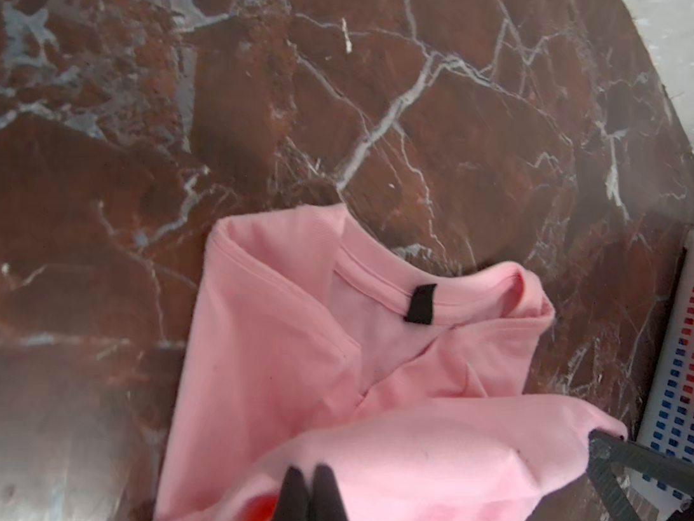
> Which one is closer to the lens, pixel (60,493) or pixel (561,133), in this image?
pixel (60,493)
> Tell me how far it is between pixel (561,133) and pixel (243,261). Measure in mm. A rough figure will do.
240 mm
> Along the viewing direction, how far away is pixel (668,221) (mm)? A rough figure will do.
457 mm
